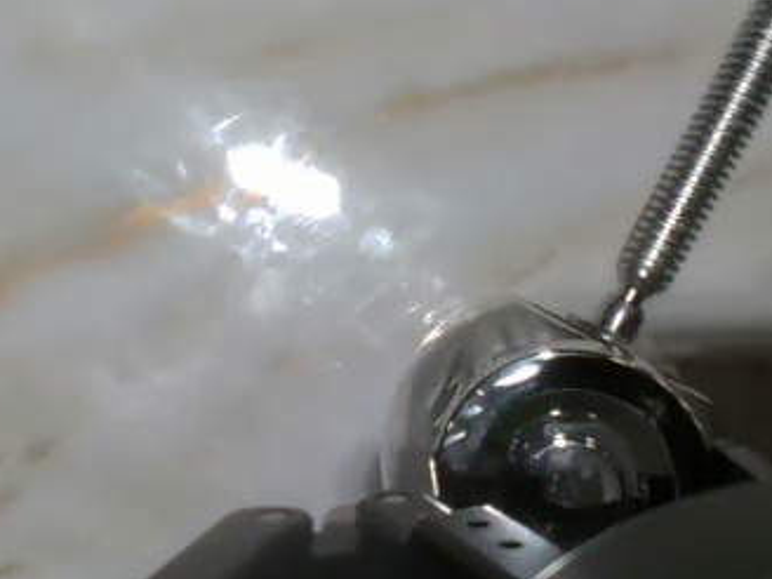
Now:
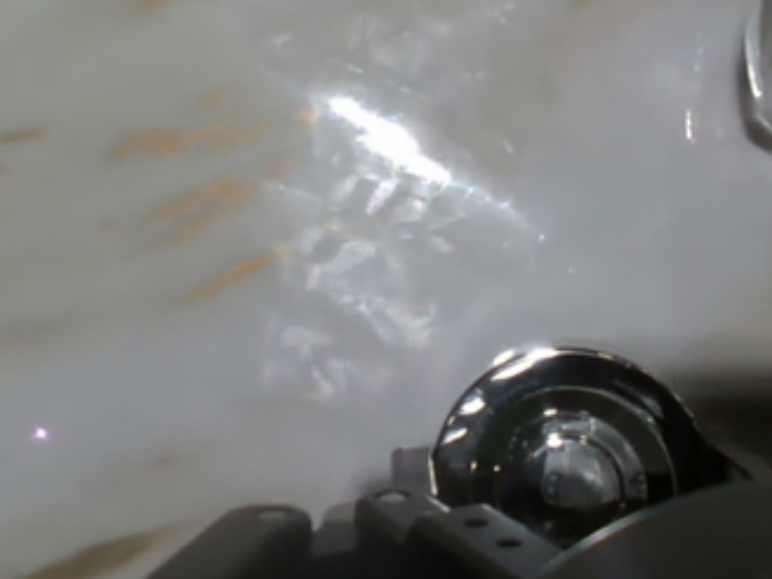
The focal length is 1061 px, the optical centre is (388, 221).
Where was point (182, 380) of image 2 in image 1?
out of view
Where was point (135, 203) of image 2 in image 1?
out of view
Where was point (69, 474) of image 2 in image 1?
out of view
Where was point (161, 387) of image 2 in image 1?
out of view
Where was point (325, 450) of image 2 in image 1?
out of view
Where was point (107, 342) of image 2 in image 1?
out of view
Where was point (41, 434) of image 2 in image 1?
out of view
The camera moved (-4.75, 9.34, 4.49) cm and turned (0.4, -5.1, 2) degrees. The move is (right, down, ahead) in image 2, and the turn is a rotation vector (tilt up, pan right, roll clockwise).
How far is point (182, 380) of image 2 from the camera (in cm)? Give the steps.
In image 1: out of view, so can't triangulate
Estimated depth: about 25.1 cm
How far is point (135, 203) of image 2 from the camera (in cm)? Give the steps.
In image 1: out of view, so can't triangulate
Estimated depth: about 25.5 cm
